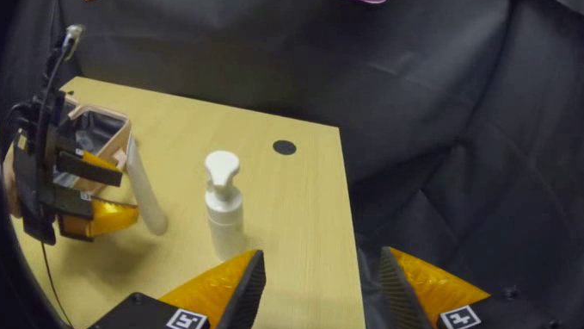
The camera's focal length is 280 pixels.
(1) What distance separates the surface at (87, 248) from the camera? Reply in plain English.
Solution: Maybe 36.5cm.
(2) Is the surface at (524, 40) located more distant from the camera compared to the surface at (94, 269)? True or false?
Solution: True.
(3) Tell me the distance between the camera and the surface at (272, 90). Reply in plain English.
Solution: It's about 75.8cm away.
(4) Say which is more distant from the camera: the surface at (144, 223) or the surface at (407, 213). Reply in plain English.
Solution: The surface at (407, 213) sits farther back.
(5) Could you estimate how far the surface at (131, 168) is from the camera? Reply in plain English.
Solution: The surface at (131, 168) sits about 32.8cm away.
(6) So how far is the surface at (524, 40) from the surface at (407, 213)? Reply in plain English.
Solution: Just about 85.5cm.
